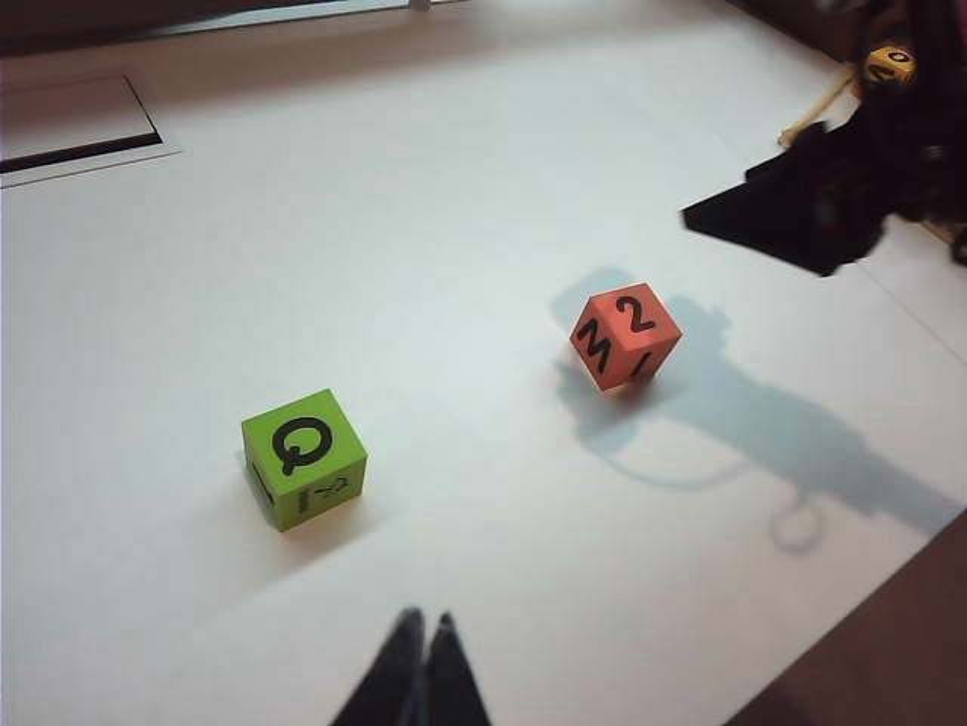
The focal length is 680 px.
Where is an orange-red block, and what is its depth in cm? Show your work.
Position in the image: (623, 338)
Edges: (582, 361), (667, 309)
Apparent span = sqrt((667 - 582)^2 + (361 - 309)^2) = 100 px
Physical span: about 7.2 cm
Depth = focal length * physical span / apparent span = 680 * 7.2 / 100 = 49.0 cm
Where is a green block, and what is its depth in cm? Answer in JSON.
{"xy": [304, 459], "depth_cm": 37.2}
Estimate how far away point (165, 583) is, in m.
0.369
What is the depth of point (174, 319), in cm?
46.7
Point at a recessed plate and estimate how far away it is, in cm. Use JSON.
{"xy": [76, 127], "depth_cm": 55.2}
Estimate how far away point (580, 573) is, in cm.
42.1
